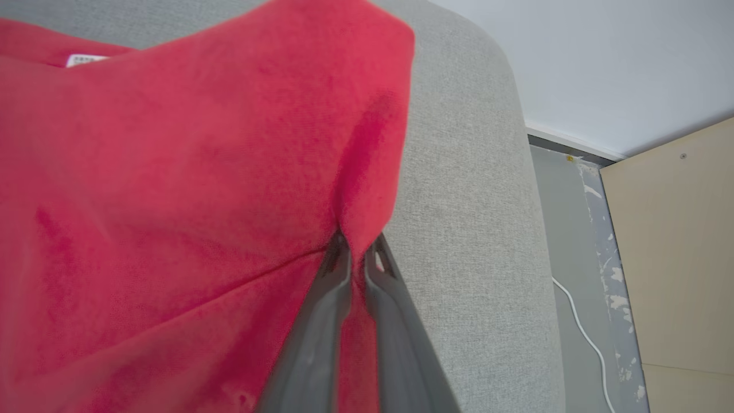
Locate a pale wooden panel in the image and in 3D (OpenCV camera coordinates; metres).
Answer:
(671, 258), at (0.774, 0.081, 0.684)

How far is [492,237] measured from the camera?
9.00 inches

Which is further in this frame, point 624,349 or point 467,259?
point 624,349

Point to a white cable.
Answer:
(579,326)

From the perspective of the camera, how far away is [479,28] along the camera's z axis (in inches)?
12.96

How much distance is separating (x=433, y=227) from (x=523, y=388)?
0.142 metres

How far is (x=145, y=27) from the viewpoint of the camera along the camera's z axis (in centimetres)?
16.1

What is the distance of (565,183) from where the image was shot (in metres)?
0.799

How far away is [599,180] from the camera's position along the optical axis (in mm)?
870

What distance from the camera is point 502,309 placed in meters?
0.217

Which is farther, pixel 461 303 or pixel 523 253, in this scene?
pixel 523 253

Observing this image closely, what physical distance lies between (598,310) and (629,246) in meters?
0.233

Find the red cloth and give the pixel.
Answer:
(172, 201)

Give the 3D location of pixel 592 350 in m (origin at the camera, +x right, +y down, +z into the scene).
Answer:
(0.535, 0.293, 0.652)

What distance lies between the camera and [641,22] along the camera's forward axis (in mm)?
442

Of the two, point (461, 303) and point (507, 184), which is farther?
point (507, 184)

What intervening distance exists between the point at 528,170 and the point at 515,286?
120mm

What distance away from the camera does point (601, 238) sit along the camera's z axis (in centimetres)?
78.6

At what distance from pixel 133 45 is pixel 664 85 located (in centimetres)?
88.9

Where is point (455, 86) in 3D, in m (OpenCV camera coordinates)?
(0.082, -0.132, 0.263)
